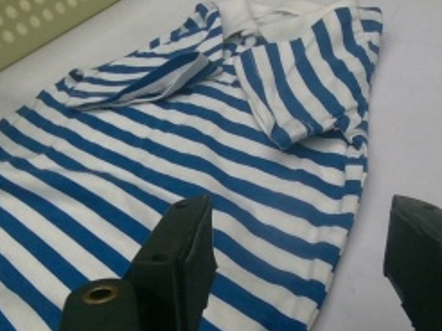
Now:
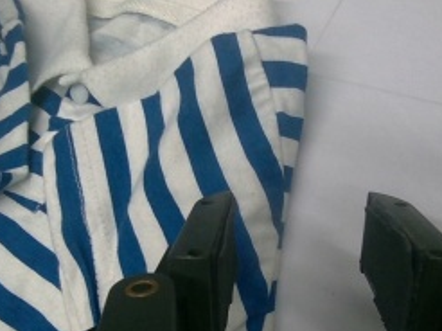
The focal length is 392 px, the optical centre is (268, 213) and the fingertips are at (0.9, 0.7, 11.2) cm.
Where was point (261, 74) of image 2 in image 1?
[359, 24]
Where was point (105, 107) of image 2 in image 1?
[270, 42]
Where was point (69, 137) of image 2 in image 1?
[251, 54]
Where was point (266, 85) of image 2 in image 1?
[361, 30]
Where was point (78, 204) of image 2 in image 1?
[258, 79]
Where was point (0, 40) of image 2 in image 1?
[202, 20]
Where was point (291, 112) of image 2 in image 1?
[374, 42]
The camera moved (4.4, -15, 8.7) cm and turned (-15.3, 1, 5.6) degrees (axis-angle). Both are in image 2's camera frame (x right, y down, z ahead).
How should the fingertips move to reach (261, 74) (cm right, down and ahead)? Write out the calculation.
Match in image 1: (359, 24)
Lens distortion: small
Without the rotation = (359, 24) rotated by (15.3, -1, -5.6) degrees = (341, -137)
Shift in y = -137 - 74 = -211 px
Pixels from centre = -137 - 213 = -350 px
Depth = (focal length · move down - pixels from centre · move ahead) / shift = (392 · (-15) - (-350) · 8.7) / (-211) = (-5880 - (-3045)) / (-211) = -2835 / (-211) = 13.4 cm
Right of the camera = (x - centre x) · depth / focal length = (261 - 268) · 13.4 / 392 = -0.2 cm
Down from the camera = (y - centre y) · depth / focal length = (74 - 213) · 13.4 / 392 = -4.8 cm
From the fingertips = (right, down, depth) - fingertips = (-0.2, -4.8, 13.4) - (0.9, 0.7, 11.2) = (-1.1, -5.5, 2.2) cm
Is that point where the fingertips would close? no
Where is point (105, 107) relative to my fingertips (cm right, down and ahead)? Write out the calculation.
Match in image 1: (270, 42)
Lens distortion: small
Without the rotation = (270, 42) rotated by (15.3, -1, -5.6) degrees = (237, -102)
Shift in y = -102 - 107 = -209 px
Pixels from centre = -102 - 213 = -315 px
Depth = (focal length · move down - pixels from centre · move ahead) / shift = (392 · (-15) - (-315) · 8.7) / (-209) = (-5880 - (-2740.5)) / (-209) = -3139.5 / (-209) = 15.0 cm
Right of the camera = (x - centre x) · depth / focal length = (105 - 268) · 15.0 / 392 = -6.2 cm
Down from the camera = (y - centre y) · depth / focal length = (107 - 213) · 15.0 / 392 = -4.1 cm
From the fingertips = (right, down, depth) - fingertips = (-6.2, -4.1, 15.0) - (0.9, 0.7, 11.2) = (-7.1, -4.8, 3.8) cm
Is that point where the fingertips would close? no
